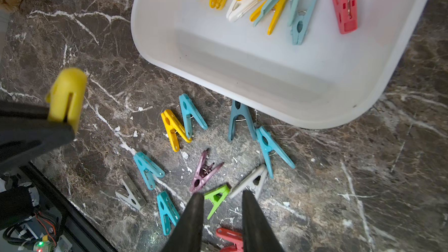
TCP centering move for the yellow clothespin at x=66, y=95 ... 3.7 inches to the left; 1.9 inches up
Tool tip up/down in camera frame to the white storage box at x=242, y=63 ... up
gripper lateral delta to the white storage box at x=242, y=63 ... 1.0 inches to the right
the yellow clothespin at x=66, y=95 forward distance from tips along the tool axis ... 1.1 inches
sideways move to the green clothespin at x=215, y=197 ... 0.3 inches to the left
